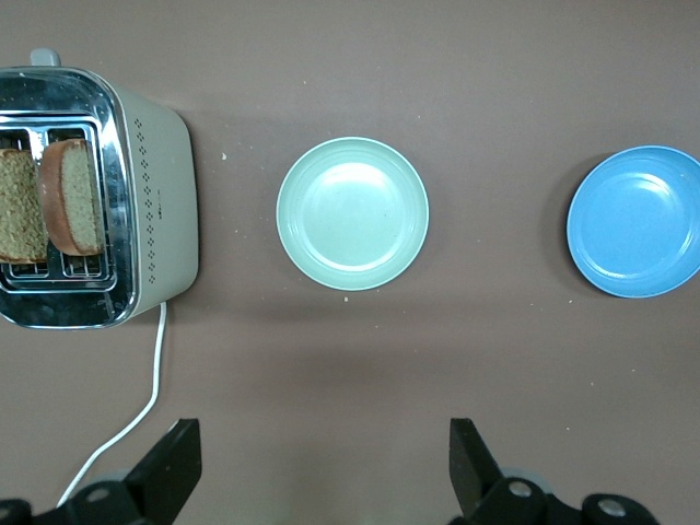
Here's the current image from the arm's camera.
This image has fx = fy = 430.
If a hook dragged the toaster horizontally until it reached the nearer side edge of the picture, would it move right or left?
left
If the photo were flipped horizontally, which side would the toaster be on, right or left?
right
